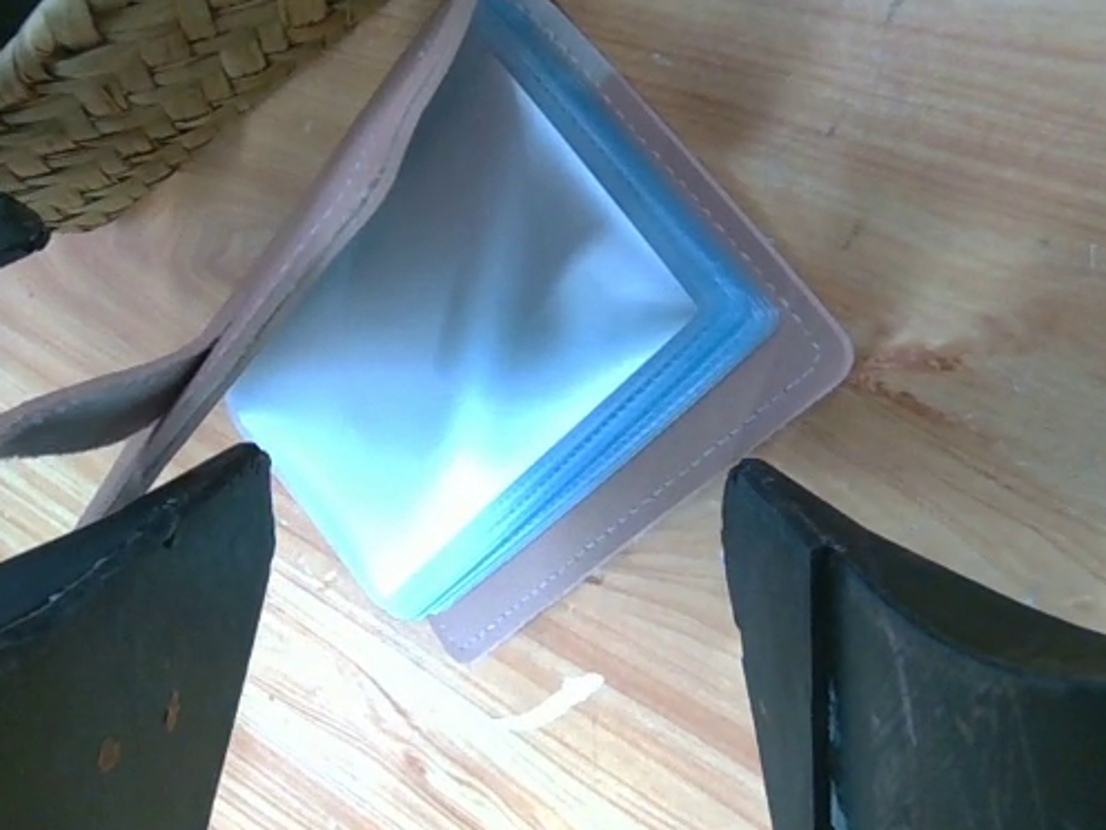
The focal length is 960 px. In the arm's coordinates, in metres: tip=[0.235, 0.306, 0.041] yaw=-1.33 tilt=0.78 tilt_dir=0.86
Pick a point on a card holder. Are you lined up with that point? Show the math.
Card holder: pixel (512, 341)
Going straight down, the gripper lands at: (539, 441)
Offset right in the image ≈ -0.005 m
Offset up in the image ≈ 0.017 m
Image right, in the arm's axes = (cos(yaw), sin(yaw)) = (cos(-1.33), sin(-1.33)) = (0.238, -0.971)
Image up, in the arm's axes = (-sin(yaw), cos(yaw)) = (0.971, 0.238)
Move = offset right × image right + offset up × image up = -0.005 × (0.238, -0.971) + 0.017 × (0.971, 0.238) = (0.015, 0.009) m
Goal = tip + move = (0.235, 0.306) + (0.015, 0.009) = (0.250, 0.315) m
Distance to move = √(0.015² + 0.009²) = 0.017 m
Lined up (within 0.02 m)? 0.017 < 0.02, so yes
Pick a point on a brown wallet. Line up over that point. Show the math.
Brown wallet: pixel (145, 403)
Going straight down, the gripper lands at: (539, 441)
Offset right in the image ≈ -0.042 m
Offset up in the image ≈ 0.013 m
Image right, in the arm's axes = (cos(yaw), sin(yaw)) = (cos(-1.33), sin(-1.33)) = (0.238, -0.971)
Image up, in the arm's axes = (-sin(yaw), cos(yaw)) = (0.971, 0.238)
Move = offset right × image right + offset up × image up = -0.042 × (0.238, -0.971) + 0.013 × (0.971, 0.238) = (0.003, 0.044) m
Goal = tip + move = (0.235, 0.306) + (0.003, 0.044) = (0.238, 0.350) m
Distance to move = √(0.003² + 0.044²) = 0.044 m
Lined up before the move (within 0.02 m)? 0.044 ≥ 0.02, so no
